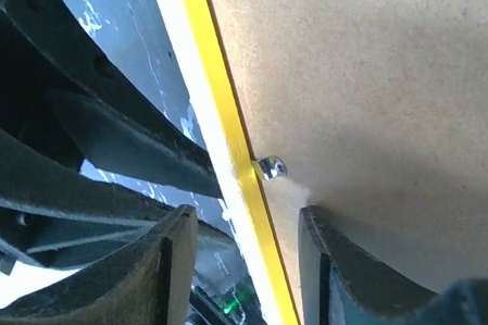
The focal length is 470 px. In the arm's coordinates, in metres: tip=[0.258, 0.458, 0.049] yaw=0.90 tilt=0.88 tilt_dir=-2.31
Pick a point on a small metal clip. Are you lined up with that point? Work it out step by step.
Small metal clip: at (273, 166)
Where the gripper would land if it went straight down: (285, 188)
Error right in the image: about -0.005 m
Error up in the image: about 0.008 m
Image right, in the arm's axes = (cos(yaw), sin(yaw)) = (cos(0.90), sin(0.90)) = (0.622, 0.783)
Image up, in the arm's axes = (-sin(yaw), cos(yaw)) = (-0.783, 0.622)
Move = error right * image right + error up * image up = -0.005 * (0.622, 0.783) + 0.008 * (-0.783, 0.622) = (-0.009, 0.001) m
Goal = tip + move = (0.258, 0.458) + (-0.009, 0.001) = (0.249, 0.459) m
Distance to move = sqrt((-0.009)^2 + 0.001^2) = 0.009 m
Lined up (within 0.02 m)? 0.009 < 0.02, so yes
